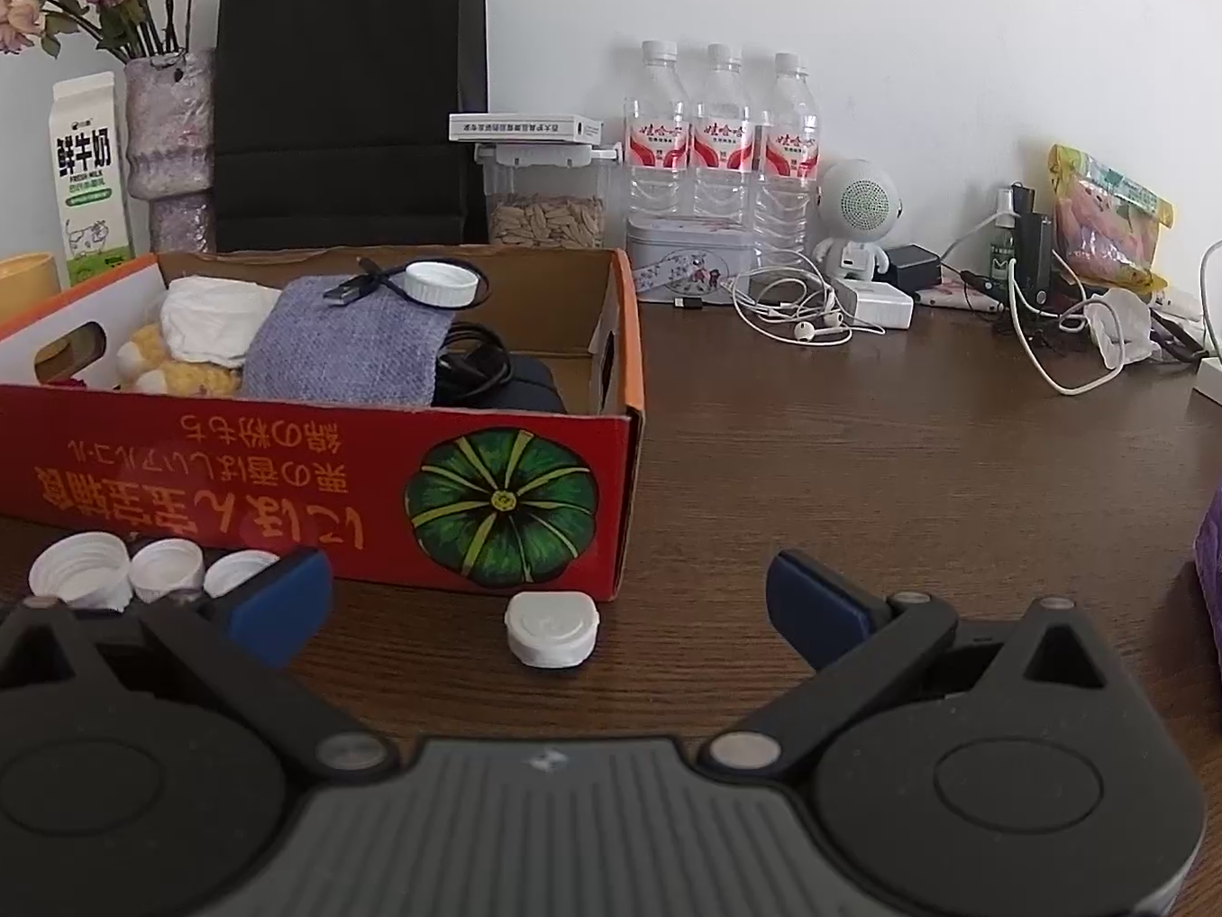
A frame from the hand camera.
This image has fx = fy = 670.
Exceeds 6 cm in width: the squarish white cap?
no
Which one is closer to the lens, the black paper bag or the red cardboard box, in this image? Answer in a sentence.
Between the red cardboard box and the black paper bag, the nearer to the camera turns out to be the red cardboard box.
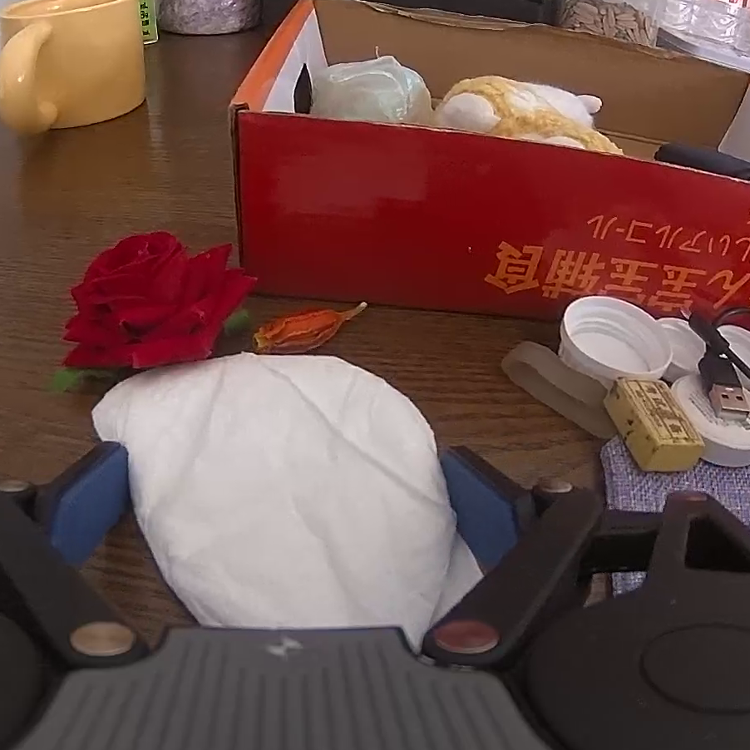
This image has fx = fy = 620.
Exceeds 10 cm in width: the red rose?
no
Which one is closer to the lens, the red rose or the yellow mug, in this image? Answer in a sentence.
Between the yellow mug and the red rose, the nearer to the camera turns out to be the red rose.
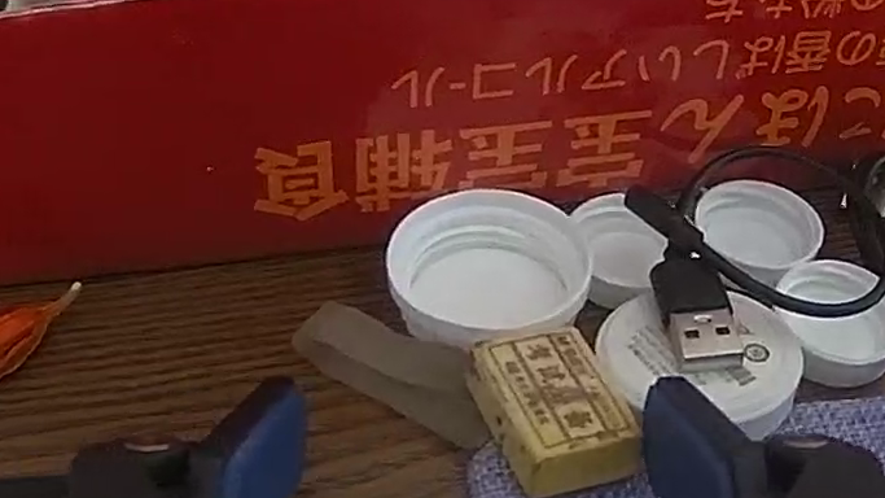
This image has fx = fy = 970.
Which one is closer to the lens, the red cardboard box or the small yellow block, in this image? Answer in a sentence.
Between the small yellow block and the red cardboard box, the nearer to the camera turns out to be the small yellow block.
